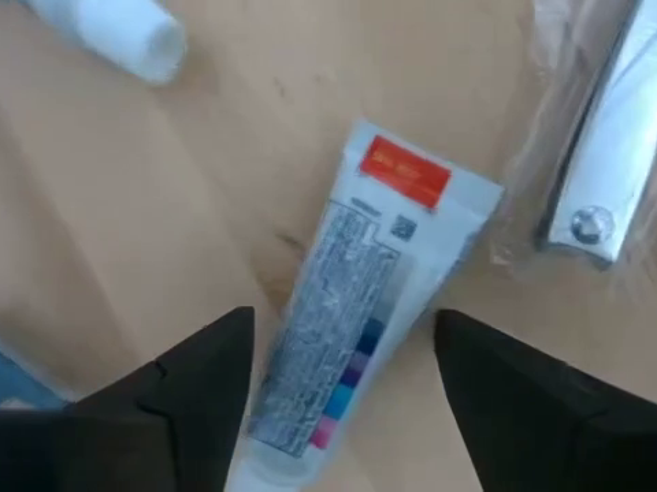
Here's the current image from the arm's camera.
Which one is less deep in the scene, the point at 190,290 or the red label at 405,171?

red label at 405,171

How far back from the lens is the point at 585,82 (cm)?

10.0

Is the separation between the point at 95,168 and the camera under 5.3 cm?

No.

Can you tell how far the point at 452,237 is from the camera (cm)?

9.7

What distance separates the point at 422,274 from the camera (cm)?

9.7

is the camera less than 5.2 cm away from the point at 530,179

No.

